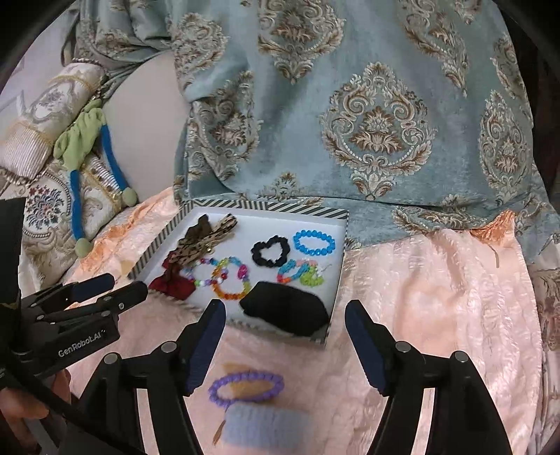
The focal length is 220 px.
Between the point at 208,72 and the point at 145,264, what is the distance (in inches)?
16.47

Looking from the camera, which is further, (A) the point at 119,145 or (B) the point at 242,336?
(A) the point at 119,145

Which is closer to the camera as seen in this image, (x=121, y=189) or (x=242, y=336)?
(x=242, y=336)

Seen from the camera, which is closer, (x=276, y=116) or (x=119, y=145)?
(x=276, y=116)

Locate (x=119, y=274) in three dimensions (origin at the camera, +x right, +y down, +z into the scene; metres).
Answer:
(-0.352, 0.057, 0.369)

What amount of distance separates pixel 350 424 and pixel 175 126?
27.79 inches

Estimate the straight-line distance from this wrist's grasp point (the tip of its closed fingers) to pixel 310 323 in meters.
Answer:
0.098

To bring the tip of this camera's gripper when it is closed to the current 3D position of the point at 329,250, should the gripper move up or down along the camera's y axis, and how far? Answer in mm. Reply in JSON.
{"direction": "up", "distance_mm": 34}

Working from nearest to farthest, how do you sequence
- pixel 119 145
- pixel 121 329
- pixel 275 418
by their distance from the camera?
1. pixel 275 418
2. pixel 121 329
3. pixel 119 145

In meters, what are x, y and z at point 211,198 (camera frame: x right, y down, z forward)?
(-0.156, -0.111, 0.449)

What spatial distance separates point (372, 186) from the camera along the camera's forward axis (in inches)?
13.95

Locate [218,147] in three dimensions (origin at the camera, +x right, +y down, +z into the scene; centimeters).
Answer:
(-13.8, -21.9, 41.7)

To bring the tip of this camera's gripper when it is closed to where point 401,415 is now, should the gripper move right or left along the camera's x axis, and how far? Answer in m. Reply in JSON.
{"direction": "right", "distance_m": 0.034}

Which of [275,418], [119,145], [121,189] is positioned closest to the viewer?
[275,418]

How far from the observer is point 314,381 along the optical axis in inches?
7.78

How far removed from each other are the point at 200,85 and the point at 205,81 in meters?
0.016

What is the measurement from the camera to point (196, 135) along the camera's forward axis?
16.09 inches

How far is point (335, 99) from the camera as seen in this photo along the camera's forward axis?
0.317m

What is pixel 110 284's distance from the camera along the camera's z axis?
17.6 cm

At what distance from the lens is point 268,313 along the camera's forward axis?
0.242m

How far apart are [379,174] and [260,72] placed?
0.295 m

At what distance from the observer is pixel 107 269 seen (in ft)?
1.245

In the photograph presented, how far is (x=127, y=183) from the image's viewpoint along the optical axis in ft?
2.184

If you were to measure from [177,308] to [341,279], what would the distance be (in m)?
0.243

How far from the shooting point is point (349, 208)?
0.373 meters

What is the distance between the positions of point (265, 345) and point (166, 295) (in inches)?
5.87

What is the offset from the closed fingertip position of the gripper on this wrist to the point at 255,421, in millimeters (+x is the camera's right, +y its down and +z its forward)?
(-25, 116, 15)
